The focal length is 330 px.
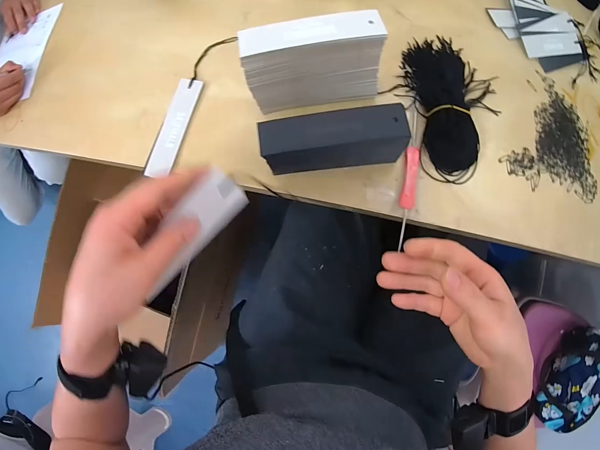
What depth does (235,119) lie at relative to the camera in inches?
13.48

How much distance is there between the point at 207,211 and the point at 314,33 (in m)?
0.168

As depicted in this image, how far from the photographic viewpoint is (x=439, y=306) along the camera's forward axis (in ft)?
0.942

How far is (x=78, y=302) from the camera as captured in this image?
179 millimetres

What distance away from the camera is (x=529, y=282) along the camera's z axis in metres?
0.880

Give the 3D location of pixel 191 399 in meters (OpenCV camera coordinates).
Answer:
(-0.361, 0.614, 0.998)

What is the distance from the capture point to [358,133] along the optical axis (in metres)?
0.254

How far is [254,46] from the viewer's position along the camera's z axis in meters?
0.243

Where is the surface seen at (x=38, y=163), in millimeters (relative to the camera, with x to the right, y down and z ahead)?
(-656, -150, 635)

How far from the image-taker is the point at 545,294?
2.958 ft

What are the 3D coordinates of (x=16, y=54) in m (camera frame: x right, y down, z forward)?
(-0.522, -0.320, 0.386)

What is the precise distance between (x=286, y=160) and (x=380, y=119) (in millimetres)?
95

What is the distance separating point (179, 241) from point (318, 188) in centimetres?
15.6

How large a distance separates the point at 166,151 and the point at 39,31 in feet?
1.362

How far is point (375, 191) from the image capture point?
0.326m

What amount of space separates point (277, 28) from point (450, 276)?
239mm

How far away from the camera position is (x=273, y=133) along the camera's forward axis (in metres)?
0.262

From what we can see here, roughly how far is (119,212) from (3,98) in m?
0.407

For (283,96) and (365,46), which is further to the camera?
(283,96)
